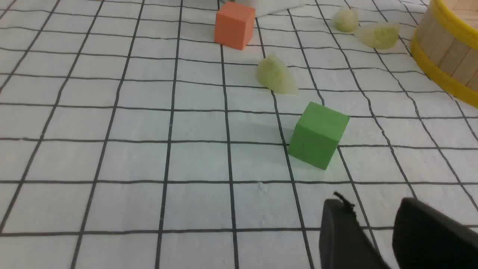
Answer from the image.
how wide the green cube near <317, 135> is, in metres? about 0.034m
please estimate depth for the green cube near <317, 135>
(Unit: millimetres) about 254mm
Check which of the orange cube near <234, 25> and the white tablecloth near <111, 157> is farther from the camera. the orange cube
